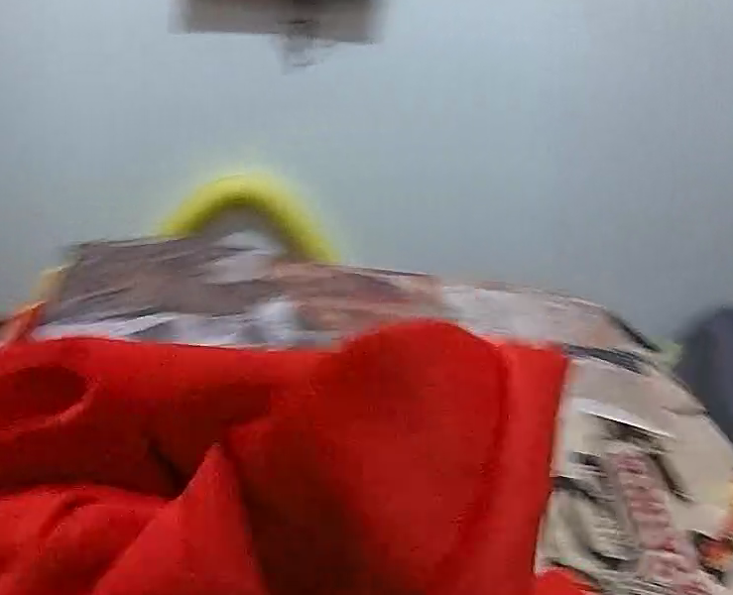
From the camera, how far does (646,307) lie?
1.486 metres

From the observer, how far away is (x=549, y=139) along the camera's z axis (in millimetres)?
1313

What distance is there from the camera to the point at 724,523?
459mm

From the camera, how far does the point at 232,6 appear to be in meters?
1.169

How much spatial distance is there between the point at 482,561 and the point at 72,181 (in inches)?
56.67

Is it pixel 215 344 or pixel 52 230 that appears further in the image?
pixel 52 230

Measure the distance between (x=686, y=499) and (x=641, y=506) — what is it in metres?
0.063

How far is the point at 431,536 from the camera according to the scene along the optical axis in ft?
0.217

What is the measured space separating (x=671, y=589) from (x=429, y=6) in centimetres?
116.9

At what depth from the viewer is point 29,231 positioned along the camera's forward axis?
1.319 metres

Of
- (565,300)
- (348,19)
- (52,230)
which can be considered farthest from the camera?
(52,230)

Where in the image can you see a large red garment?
(189, 499)

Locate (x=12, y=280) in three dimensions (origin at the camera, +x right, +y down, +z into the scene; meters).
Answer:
(-0.894, -0.080, 1.360)

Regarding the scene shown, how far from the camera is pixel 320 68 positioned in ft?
4.050

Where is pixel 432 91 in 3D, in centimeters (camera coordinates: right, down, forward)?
(13.3, -44.8, 126.4)

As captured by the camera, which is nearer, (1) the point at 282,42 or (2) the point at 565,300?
(2) the point at 565,300

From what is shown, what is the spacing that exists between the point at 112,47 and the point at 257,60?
0.328 meters

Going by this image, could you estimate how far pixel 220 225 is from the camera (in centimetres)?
133.6
